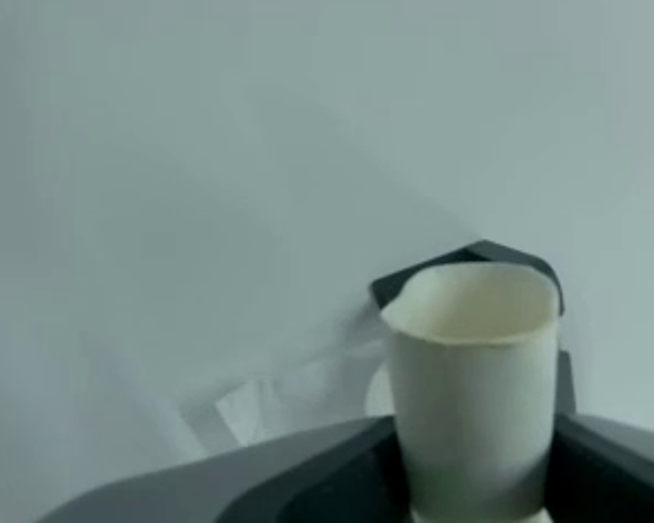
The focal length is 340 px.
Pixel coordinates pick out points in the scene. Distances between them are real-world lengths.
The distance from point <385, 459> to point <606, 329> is 332 millimetres.
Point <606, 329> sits 266 millimetres from the camera.
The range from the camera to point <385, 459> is 78 millimetres.
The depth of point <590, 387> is 281 millimetres.
